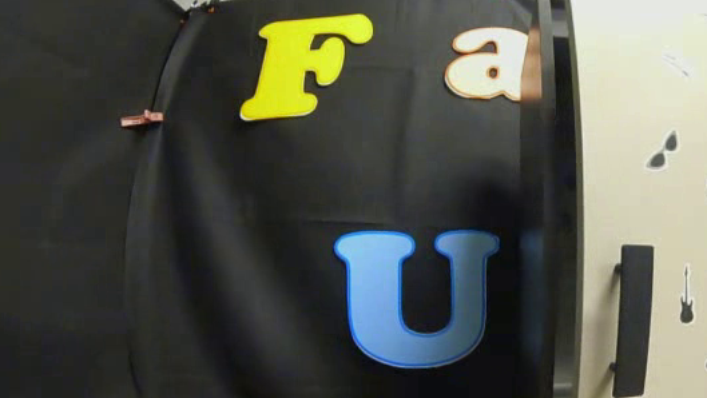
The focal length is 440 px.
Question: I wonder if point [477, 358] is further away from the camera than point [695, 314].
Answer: Yes.

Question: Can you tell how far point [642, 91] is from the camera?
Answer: 33.8 cm.

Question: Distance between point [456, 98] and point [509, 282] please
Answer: 47.7 cm.

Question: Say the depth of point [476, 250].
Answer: 84.9 cm.

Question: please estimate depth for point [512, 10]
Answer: 94.7 cm.

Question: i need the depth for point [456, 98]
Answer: 91.8 cm.

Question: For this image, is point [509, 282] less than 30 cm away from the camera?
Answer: No.

